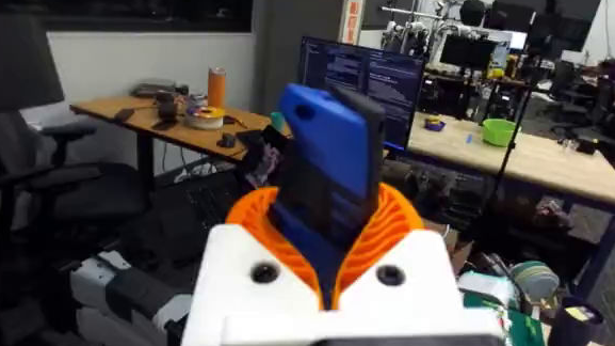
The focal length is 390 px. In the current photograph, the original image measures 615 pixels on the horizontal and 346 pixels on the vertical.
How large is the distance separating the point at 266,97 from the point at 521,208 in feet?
7.031

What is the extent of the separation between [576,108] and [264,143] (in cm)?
635.1

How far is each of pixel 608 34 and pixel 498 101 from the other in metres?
4.825

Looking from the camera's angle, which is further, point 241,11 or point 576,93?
point 576,93

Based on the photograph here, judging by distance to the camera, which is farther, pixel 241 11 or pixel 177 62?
pixel 241 11

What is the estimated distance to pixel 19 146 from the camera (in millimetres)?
1596

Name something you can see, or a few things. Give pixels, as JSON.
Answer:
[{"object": "screwdriver", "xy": [332, 169]}]

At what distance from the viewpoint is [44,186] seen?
138.7cm

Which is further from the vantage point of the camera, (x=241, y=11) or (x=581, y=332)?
(x=241, y=11)

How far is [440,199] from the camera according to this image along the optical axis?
2618 mm

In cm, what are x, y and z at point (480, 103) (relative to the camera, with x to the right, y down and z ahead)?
(220.9, -89.5, 492.7)

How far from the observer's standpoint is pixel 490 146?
2246 millimetres

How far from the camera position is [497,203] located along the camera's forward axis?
2.291 m

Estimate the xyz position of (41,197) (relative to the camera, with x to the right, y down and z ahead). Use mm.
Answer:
(-947, 85, 1406)

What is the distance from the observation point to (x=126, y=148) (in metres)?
2.502

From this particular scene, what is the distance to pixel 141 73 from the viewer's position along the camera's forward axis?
2.400 m

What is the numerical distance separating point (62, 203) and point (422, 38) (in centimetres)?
461.3

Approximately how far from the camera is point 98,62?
2147 mm
